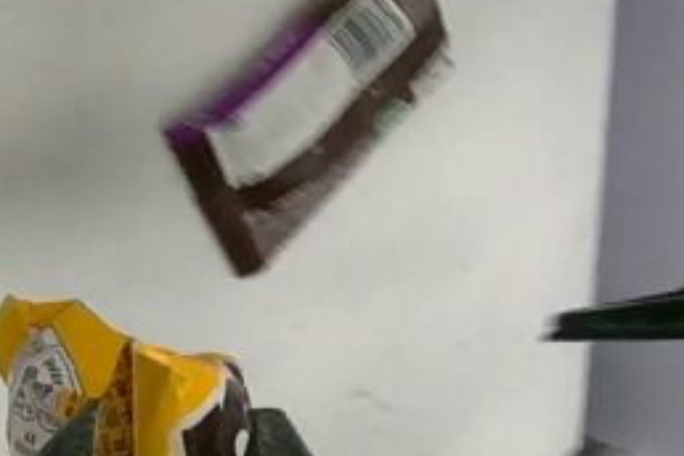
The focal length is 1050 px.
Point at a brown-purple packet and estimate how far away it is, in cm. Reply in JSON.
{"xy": [287, 131], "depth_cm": 31.7}
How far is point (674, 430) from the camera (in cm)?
66.8
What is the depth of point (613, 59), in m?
0.538
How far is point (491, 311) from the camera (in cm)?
49.8
